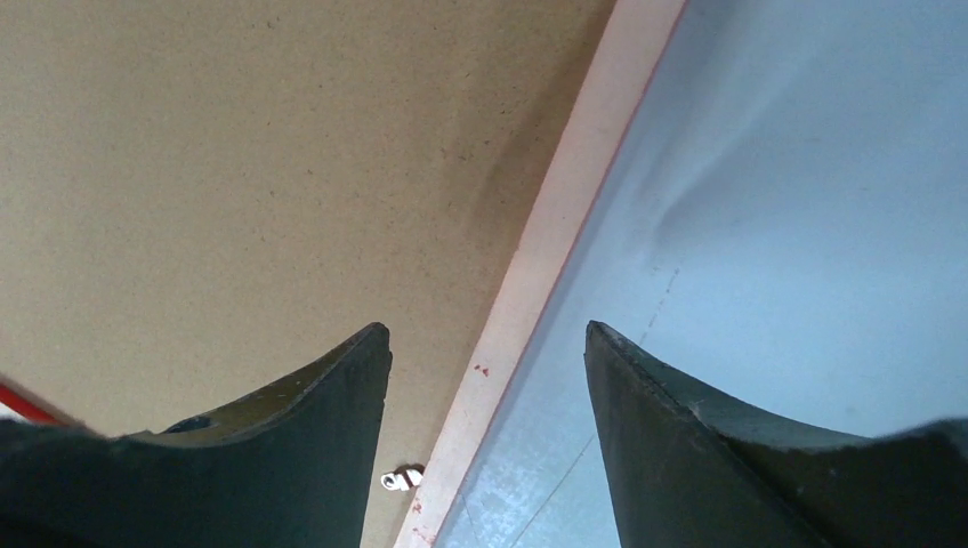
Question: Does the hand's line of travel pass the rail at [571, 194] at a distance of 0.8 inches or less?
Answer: no

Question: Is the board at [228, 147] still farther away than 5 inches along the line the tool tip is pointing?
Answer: no

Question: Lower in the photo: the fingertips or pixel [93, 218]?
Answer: the fingertips

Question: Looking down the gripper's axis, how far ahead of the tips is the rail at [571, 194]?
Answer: about 1.1 inches

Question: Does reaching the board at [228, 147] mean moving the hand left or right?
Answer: left

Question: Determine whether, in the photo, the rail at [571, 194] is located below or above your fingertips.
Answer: above

